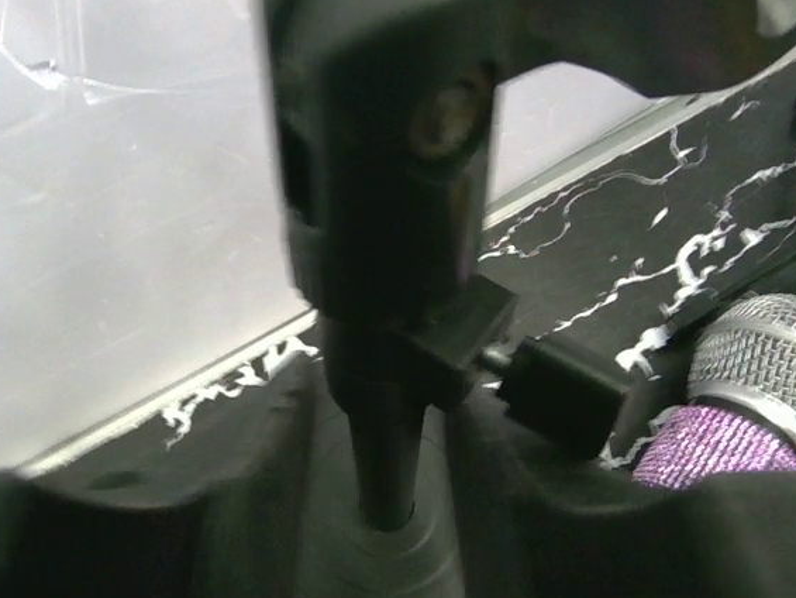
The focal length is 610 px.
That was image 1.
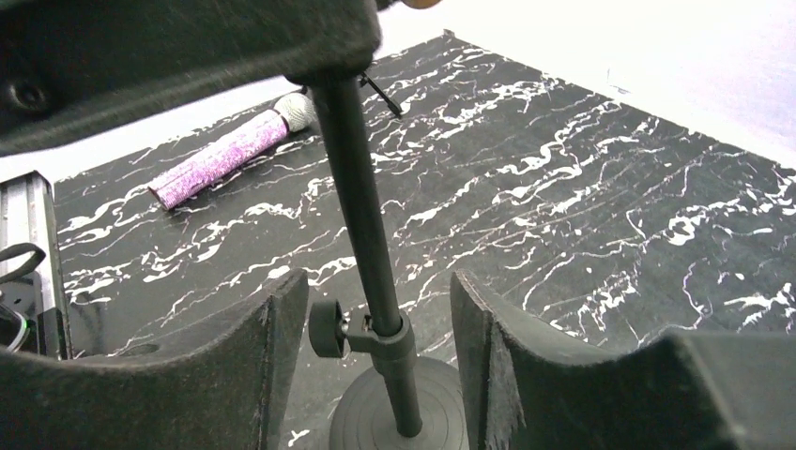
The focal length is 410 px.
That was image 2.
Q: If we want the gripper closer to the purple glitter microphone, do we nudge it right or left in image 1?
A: Right
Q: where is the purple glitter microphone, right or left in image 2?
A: Left
